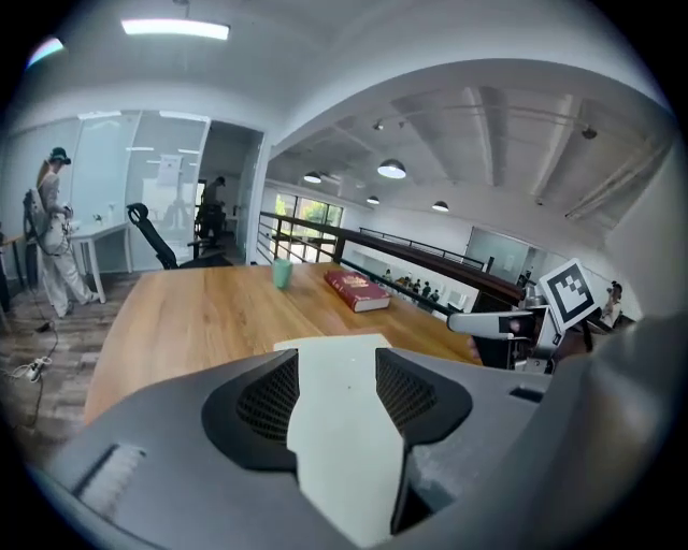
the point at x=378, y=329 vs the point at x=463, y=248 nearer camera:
the point at x=378, y=329
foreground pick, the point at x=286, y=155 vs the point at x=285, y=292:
the point at x=285, y=292
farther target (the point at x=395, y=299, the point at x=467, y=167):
the point at x=467, y=167
